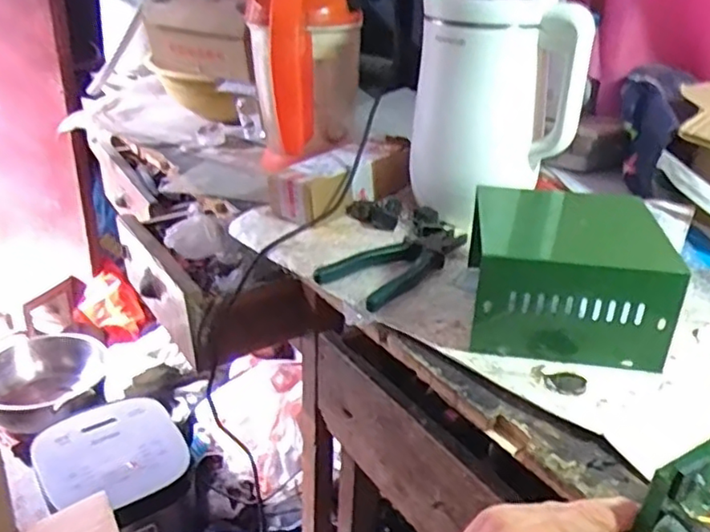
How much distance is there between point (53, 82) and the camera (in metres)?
1.375

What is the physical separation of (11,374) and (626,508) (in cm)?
137.4

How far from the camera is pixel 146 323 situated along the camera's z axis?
1688 millimetres

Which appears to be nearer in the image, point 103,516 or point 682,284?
point 682,284

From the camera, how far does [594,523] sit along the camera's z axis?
1.024 feet

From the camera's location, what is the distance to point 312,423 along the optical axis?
35.96 inches

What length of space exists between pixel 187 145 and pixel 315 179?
1.209ft

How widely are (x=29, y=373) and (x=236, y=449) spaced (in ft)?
1.840

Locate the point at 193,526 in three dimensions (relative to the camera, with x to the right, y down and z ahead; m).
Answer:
(-0.299, 0.486, 1.182)

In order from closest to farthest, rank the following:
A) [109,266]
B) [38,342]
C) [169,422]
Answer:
[169,422]
[38,342]
[109,266]

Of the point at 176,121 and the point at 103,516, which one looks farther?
the point at 176,121

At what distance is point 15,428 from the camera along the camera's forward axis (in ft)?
4.382

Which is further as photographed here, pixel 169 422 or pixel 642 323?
pixel 169 422

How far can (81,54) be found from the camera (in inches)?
74.73

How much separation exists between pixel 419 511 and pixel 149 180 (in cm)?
80.6

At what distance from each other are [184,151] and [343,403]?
0.526 m

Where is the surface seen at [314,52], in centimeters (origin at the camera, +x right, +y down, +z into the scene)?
(-5.5, -29.2, 85.8)

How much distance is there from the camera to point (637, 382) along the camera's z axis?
520 mm

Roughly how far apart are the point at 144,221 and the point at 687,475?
0.837 meters

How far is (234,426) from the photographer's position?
1.233m

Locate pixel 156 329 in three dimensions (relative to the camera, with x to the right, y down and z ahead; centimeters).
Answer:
(-48.7, 15.7, 157.1)

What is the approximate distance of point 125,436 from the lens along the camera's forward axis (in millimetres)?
1219

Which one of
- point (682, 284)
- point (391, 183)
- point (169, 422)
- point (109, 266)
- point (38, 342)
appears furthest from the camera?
point (109, 266)
